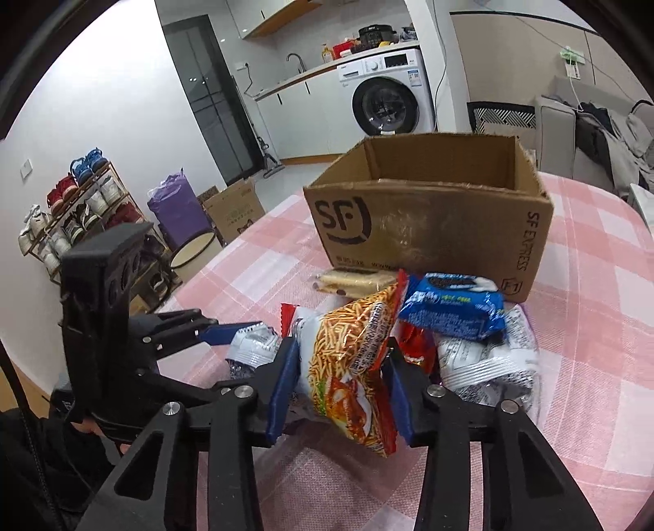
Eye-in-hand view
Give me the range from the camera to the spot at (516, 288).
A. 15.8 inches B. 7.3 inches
B
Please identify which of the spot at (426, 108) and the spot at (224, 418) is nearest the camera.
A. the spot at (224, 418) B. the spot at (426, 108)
A
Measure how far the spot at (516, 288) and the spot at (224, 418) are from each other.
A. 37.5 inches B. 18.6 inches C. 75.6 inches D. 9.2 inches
D
